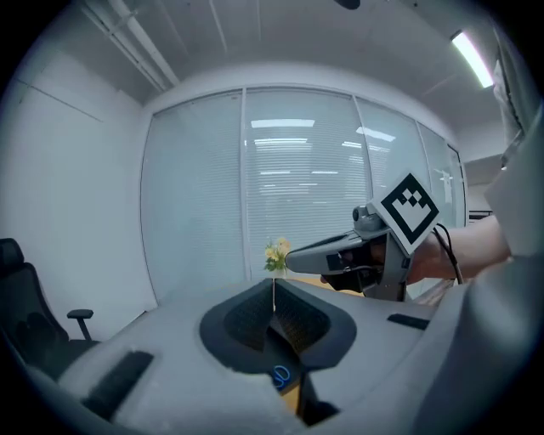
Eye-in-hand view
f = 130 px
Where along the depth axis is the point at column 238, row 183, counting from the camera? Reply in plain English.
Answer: Judging by eye, the point at column 238, row 183 is 93.2 centimetres from the camera.
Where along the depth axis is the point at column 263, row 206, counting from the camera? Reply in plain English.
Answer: Judging by eye, the point at column 263, row 206 is 94.2 centimetres from the camera.
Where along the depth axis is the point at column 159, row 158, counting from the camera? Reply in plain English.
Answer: Judging by eye, the point at column 159, row 158 is 91.2 centimetres from the camera.
